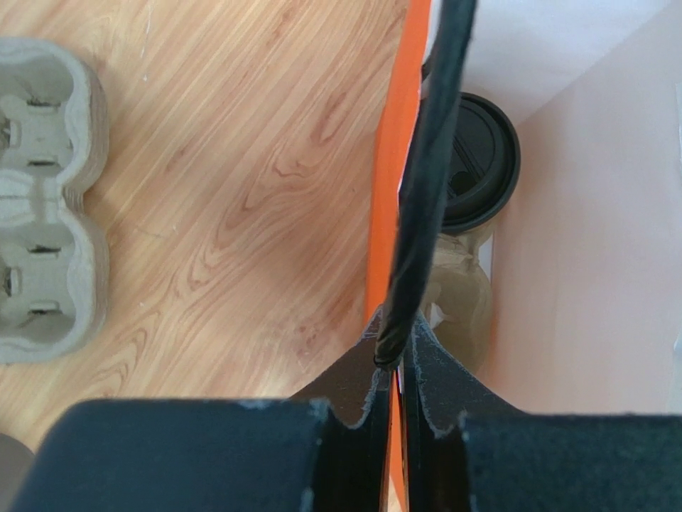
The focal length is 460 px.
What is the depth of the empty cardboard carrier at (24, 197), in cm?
30.1
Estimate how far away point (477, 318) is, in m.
0.371
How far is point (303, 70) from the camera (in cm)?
39.0
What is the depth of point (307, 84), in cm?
39.1
